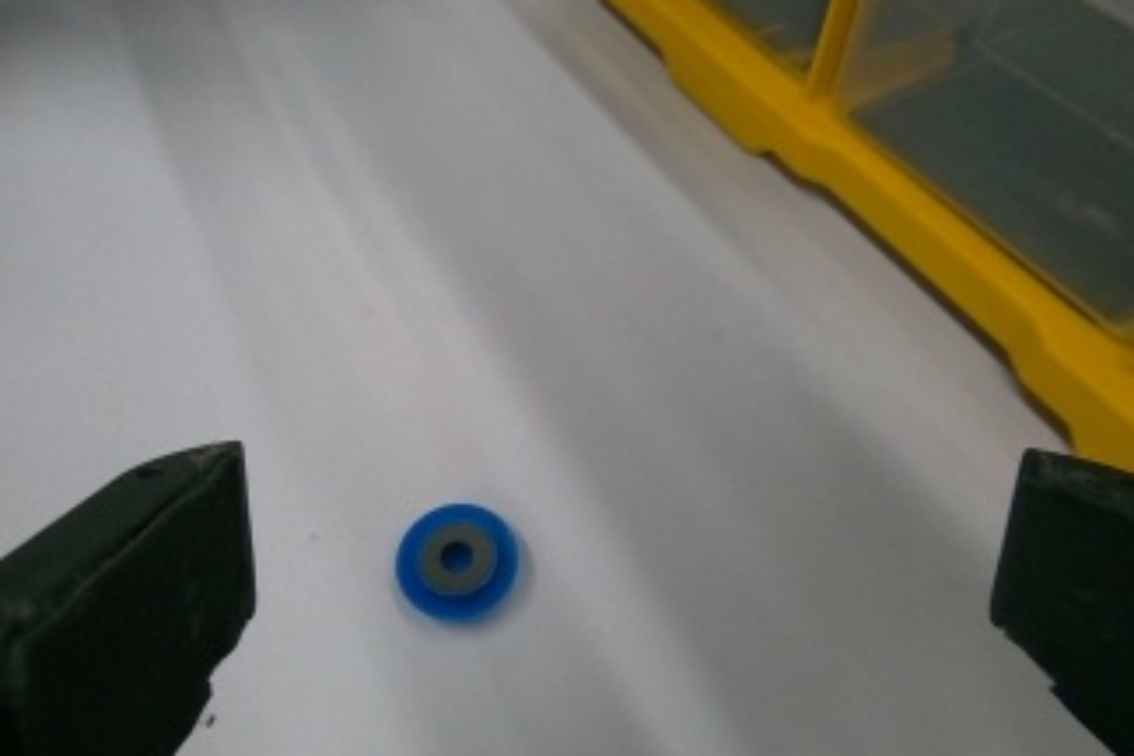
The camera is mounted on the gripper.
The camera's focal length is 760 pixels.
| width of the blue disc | 2.8 centimetres. |
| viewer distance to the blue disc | 18.4 centimetres. |
